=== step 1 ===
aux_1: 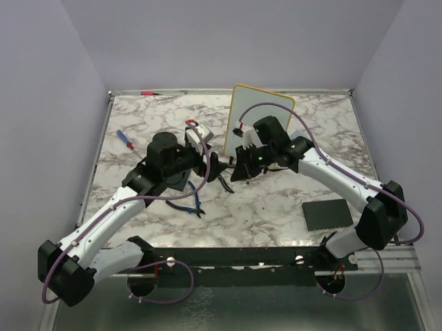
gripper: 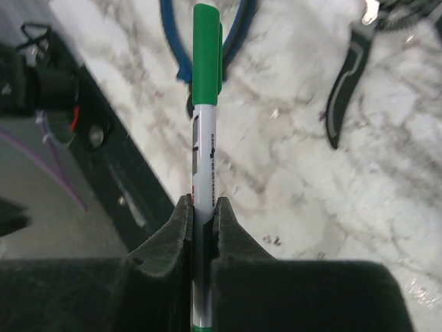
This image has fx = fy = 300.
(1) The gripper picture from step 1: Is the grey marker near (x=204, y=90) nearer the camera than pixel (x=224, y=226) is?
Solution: no
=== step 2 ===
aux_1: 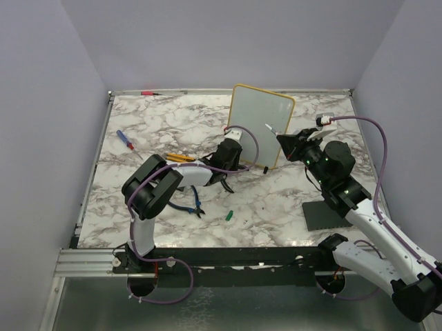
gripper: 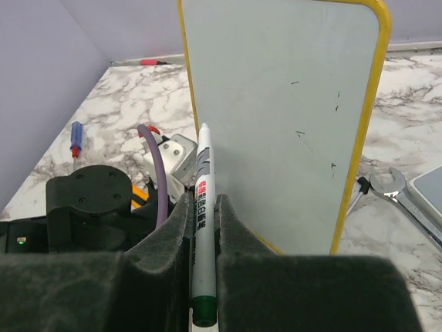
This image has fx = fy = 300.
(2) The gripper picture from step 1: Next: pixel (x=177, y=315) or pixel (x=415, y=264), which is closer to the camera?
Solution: pixel (x=177, y=315)
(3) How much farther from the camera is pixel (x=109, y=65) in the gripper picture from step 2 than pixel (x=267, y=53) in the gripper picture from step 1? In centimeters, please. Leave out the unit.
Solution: 64.4
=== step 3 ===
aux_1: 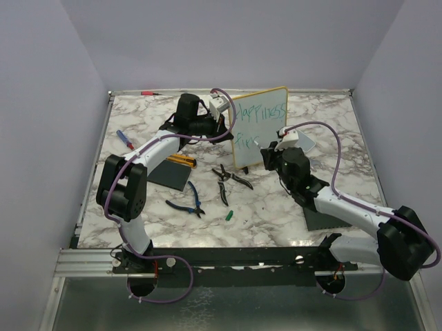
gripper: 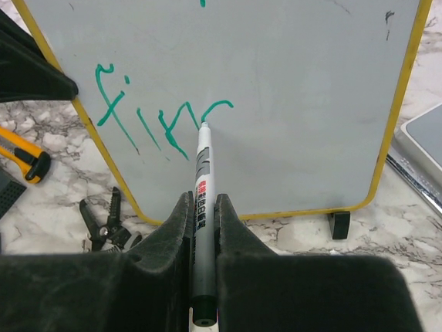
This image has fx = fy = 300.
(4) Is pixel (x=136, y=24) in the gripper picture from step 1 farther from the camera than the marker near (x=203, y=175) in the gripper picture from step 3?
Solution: yes
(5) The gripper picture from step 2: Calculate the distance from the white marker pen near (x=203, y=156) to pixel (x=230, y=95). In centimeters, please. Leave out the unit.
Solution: 15.8
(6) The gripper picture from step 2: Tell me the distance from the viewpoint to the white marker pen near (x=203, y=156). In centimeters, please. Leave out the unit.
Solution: 17.2
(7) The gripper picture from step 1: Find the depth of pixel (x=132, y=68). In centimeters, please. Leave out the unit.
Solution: 38.9
